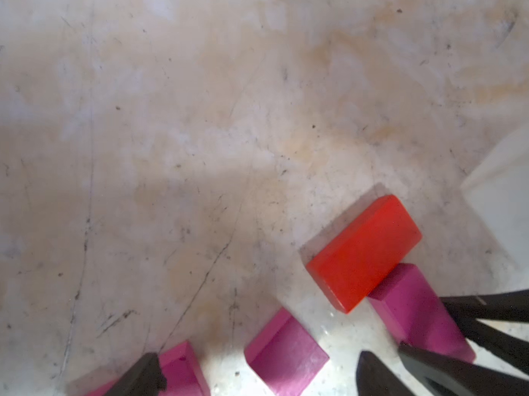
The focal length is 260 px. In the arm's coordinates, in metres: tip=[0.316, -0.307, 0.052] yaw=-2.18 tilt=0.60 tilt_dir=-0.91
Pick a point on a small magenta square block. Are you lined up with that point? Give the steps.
Small magenta square block: at (286, 366)
Spot straight below the gripper: (240, 332)
Error right in the image ~ 0.020 m
Error up in the image ~ -0.012 m
Image right, in the arm's axes = (cos(yaw), sin(yaw)) = (cos(-2.18), sin(-2.18)) = (-0.572, -0.820)
Image up, in the arm's axes = (-sin(yaw), cos(yaw)) = (0.820, -0.572)
Move = error right * image right + error up * image up = 0.020 * (-0.572, -0.820) + (-0.012) * (0.820, -0.572) = (-0.021, -0.010) m
New position = tip + move = (0.316, -0.307) + (-0.021, -0.010) = (0.295, -0.317) m
Distance to move = sqrt((-0.021)**2 + (-0.010)**2) = 0.023 m
Lined up (within 0.02 m)? 0.023 >= 0.02, so no
